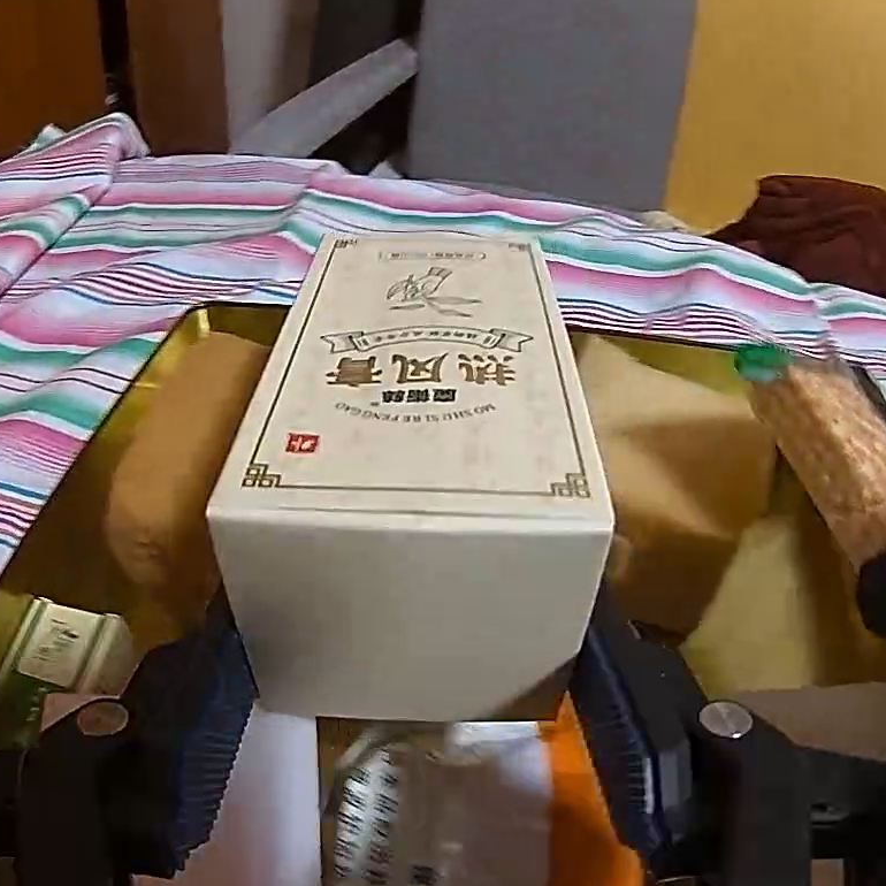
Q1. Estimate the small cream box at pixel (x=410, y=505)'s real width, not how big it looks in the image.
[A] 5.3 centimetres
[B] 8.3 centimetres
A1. A

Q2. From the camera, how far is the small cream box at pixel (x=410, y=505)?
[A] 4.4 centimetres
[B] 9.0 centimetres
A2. B

